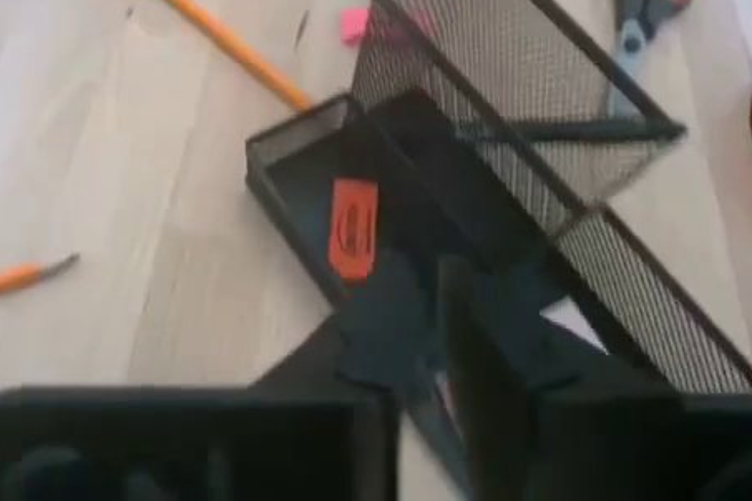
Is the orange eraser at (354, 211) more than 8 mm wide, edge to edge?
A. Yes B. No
A
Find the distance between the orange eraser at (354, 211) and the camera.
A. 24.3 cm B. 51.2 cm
A
